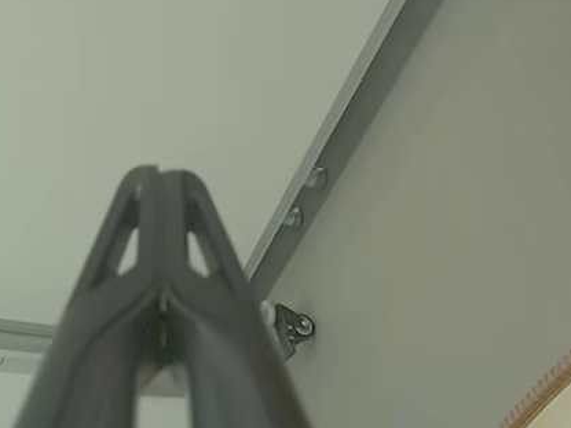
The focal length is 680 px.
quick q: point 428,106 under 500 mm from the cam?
no
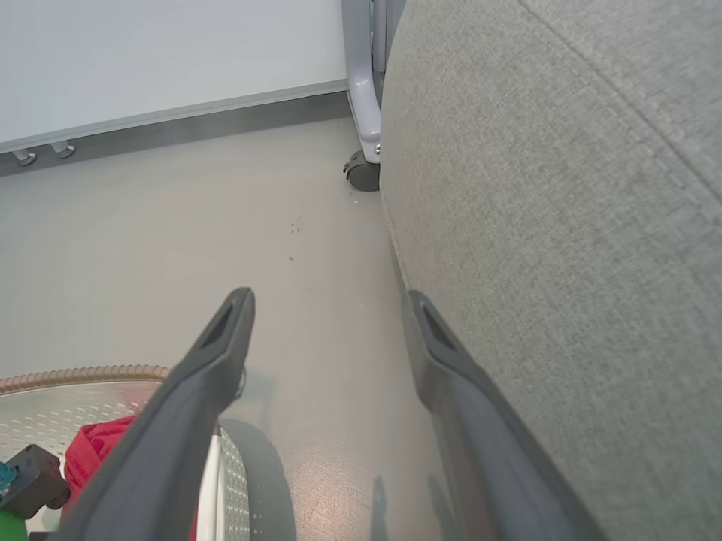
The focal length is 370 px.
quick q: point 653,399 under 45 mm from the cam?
no
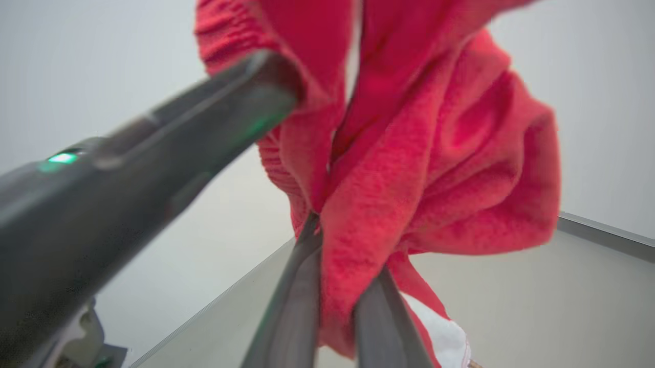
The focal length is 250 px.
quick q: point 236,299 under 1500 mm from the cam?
yes
